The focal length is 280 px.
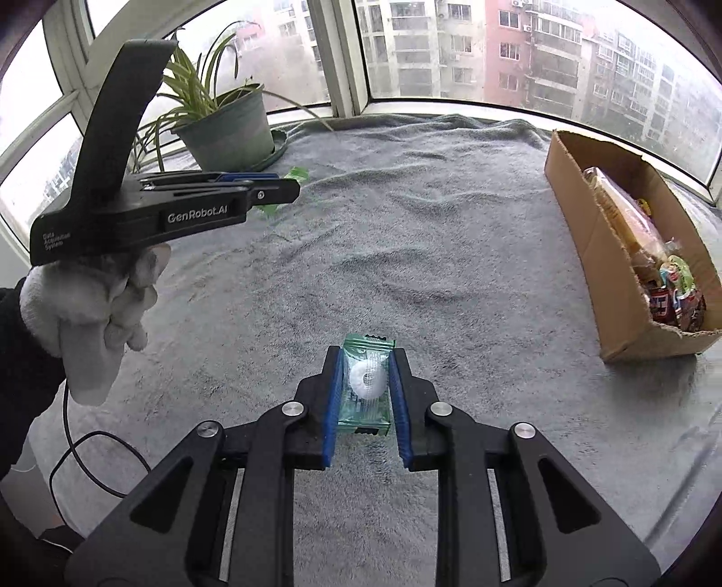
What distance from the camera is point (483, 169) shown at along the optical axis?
28.4 centimetres

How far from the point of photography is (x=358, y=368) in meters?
0.117

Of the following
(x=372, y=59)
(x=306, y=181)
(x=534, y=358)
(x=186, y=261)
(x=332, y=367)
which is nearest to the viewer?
(x=332, y=367)

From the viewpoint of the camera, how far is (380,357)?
122mm

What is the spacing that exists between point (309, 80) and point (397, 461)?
53.7cm

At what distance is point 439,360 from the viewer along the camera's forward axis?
17.2 cm

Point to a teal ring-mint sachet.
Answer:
(367, 389)

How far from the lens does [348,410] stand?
0.109 metres

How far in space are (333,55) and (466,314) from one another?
38.4 centimetres

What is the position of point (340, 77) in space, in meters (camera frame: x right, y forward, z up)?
(-0.033, 0.332, 0.310)

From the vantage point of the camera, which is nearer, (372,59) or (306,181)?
(306,181)

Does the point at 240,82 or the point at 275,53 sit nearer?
the point at 275,53

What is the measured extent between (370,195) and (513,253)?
15.3 centimetres

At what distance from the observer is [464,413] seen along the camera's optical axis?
0.074 metres

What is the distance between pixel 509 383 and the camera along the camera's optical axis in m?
0.154

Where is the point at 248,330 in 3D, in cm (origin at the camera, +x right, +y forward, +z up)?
(-9.1, 20.7, -3.6)

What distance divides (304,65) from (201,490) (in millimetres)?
536

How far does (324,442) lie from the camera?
0.224 ft
